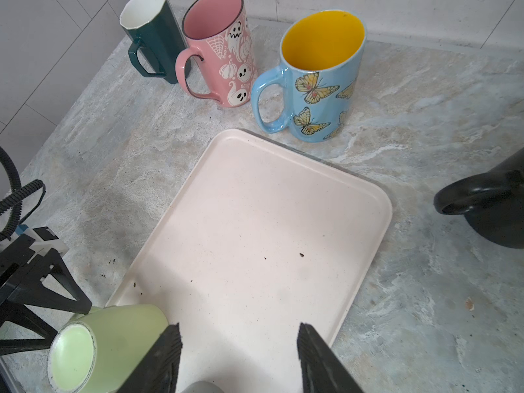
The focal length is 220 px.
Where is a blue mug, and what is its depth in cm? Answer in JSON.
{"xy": [322, 44], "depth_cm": 26.2}
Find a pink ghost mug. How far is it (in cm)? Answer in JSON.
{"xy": [211, 46], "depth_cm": 28.6}
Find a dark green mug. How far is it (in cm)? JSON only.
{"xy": [156, 44], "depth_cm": 36.4}
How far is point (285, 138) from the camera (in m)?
0.340
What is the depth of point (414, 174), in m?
0.273
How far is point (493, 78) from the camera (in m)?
0.284
